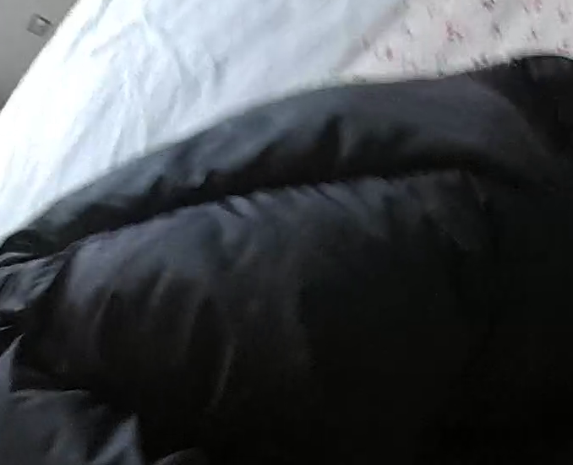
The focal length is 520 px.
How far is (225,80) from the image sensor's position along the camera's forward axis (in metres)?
0.54

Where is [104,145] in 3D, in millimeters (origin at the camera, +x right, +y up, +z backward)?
(-228, 122, -649)

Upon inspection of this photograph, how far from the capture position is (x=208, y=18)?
0.62 metres

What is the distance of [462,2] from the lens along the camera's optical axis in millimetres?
384

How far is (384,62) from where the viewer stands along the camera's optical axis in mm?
411

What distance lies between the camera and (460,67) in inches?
14.30

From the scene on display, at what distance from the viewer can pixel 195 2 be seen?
2.166ft

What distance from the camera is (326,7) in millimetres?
481

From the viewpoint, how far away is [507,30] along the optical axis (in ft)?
1.14

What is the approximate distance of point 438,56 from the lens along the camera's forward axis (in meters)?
0.38
